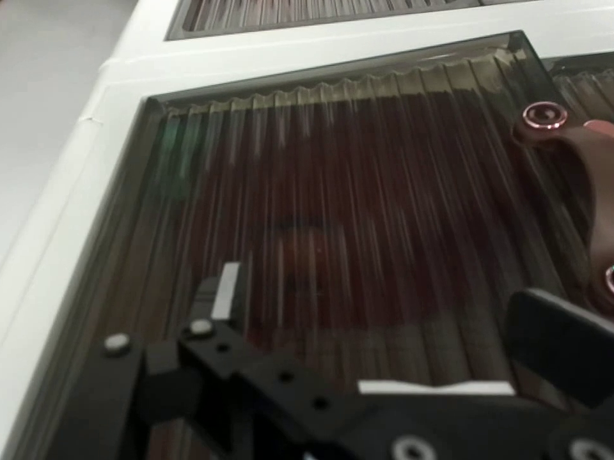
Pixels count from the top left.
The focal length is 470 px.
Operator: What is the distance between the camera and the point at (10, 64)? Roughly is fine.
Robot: Around 99 cm
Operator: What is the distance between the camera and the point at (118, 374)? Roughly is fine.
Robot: Around 10 cm
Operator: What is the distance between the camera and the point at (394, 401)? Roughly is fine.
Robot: Around 9 cm
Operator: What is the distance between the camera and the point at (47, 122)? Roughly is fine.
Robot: Around 81 cm
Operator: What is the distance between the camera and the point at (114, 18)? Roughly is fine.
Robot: Around 111 cm
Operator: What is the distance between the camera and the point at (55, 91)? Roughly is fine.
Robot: Around 89 cm
